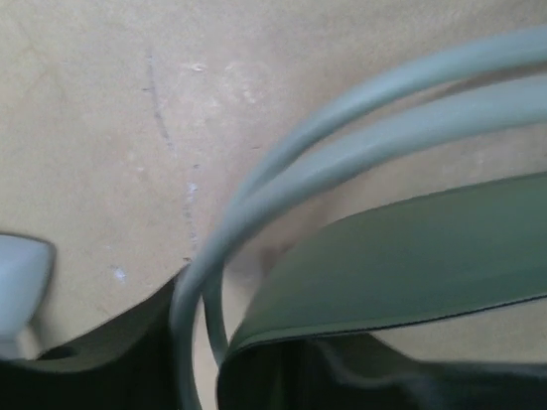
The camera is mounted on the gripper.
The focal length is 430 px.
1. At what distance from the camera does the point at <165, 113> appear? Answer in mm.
141 mm.
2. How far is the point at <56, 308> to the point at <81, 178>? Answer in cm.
7.2 cm.
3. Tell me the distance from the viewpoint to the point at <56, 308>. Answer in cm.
19.4 cm.
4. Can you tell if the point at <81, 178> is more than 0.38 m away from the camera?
No.
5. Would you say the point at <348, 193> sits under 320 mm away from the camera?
Yes.
